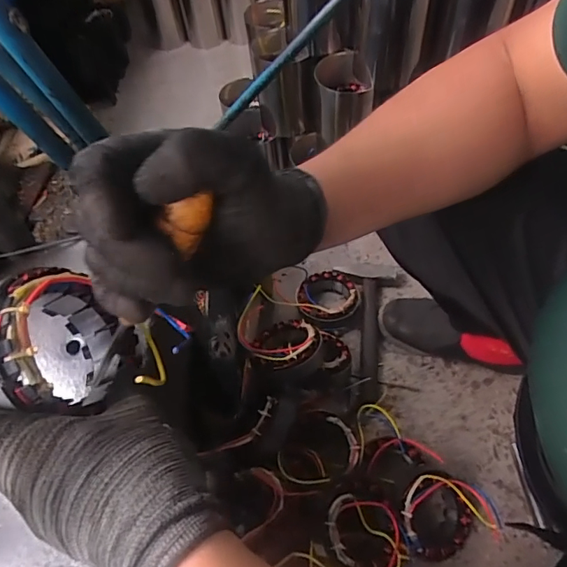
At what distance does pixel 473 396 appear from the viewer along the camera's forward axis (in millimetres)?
778

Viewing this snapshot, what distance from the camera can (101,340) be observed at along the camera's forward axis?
35.3cm

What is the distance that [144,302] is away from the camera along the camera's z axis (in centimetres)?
25.6

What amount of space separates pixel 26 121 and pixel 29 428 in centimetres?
38.8

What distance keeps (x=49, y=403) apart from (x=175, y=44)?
146.3 centimetres

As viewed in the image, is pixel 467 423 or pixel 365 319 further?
pixel 365 319

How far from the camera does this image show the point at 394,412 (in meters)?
0.774

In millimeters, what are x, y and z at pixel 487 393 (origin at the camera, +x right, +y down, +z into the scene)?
(344, 186, 777)

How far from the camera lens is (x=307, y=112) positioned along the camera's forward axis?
0.955 m

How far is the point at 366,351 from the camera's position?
2.754 feet

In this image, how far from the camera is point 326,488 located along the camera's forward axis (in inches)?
24.23

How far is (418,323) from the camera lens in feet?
2.611

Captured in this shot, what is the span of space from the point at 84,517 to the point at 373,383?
24.70 inches

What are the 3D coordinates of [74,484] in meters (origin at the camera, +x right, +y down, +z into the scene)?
(-0.105, 0.101, 0.235)

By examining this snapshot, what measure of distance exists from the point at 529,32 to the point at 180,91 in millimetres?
1139

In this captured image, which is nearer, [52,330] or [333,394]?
[52,330]

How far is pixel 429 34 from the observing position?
2.338 feet

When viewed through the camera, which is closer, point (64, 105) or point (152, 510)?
point (152, 510)

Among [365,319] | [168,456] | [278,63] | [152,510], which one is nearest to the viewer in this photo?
[152,510]

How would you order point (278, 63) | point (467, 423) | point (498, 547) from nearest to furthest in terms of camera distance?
1. point (278, 63)
2. point (498, 547)
3. point (467, 423)

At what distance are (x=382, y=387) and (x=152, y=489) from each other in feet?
2.043

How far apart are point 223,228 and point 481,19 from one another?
2.151ft

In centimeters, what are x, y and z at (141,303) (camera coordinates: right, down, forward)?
(-7.8, 1.1, 25.6)
